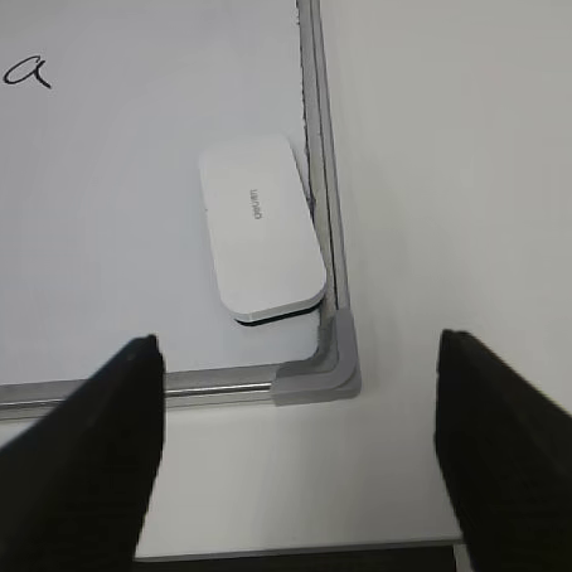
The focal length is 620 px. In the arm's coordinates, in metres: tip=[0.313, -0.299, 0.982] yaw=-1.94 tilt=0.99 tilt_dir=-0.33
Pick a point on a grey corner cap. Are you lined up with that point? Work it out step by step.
Grey corner cap: at (326, 377)
Where the gripper would land if lowered vertically: (322, 532)
Gap right in the image ≈ 0.006 m
Gap up in the image ≈ 0.072 m
Image right, in the arm's axes = (cos(yaw), sin(yaw)) = (cos(-1.94), sin(-1.94)) = (-0.361, -0.933)
Image up, in the arm's axes = (-sin(yaw), cos(yaw)) = (0.933, -0.361)
Move = gap right × image right + gap up × image up = 0.006 × (-0.361, -0.933) + 0.072 × (0.933, -0.361) = (0.065, -0.032) m
Goal = tip + move = (0.313, -0.299) + (0.065, -0.032) = (0.378, -0.331) m
Length of the move = √(0.065² + (-0.032)²) = 0.072 m
Lined up (within 0.02 m)? 0.072 ≥ 0.02, so no
